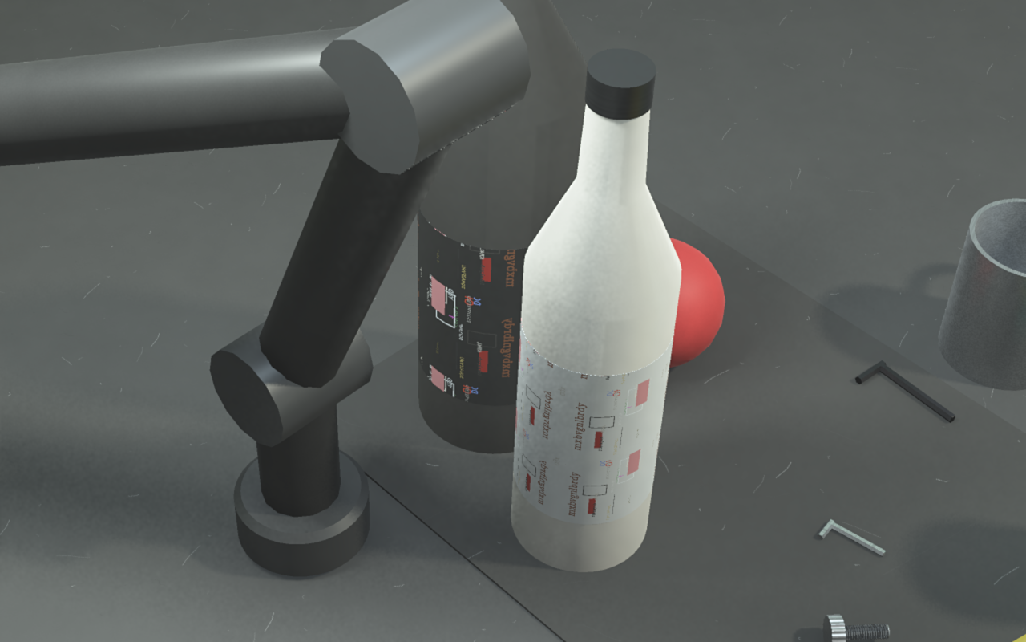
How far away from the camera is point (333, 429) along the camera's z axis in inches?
33.79

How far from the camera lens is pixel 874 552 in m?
0.921

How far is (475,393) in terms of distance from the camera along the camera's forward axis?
93.3 cm

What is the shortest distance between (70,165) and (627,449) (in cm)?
50.3

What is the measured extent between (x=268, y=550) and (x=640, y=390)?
220 millimetres

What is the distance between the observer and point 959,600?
0.900 m

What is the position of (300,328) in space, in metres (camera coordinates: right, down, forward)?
(-0.097, 0.003, 0.767)

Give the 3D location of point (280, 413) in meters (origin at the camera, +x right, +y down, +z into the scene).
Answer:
(-0.112, 0.044, 0.804)

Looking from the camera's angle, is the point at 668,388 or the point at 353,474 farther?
the point at 668,388

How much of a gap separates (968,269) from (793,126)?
255mm

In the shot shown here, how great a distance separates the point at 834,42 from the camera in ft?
4.244

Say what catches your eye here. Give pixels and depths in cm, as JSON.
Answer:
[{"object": "bottle", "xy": [595, 339], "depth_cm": 78.6}]

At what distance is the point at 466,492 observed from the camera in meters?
0.944

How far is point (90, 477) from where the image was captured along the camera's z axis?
944 millimetres

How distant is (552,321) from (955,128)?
542mm

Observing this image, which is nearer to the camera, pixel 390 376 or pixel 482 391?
pixel 482 391

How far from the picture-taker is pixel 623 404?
0.819 meters

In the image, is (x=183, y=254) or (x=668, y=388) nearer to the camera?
(x=668, y=388)
